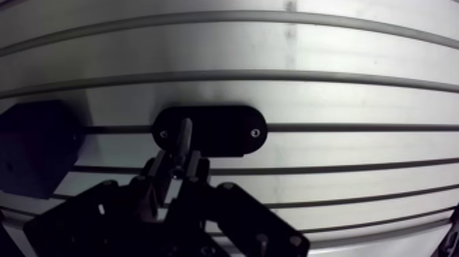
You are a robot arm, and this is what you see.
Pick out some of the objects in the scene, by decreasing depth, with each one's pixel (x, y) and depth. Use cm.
- black oval plate: [219, 131]; 22.8 cm
- dark blue box: [40, 143]; 19.5 cm

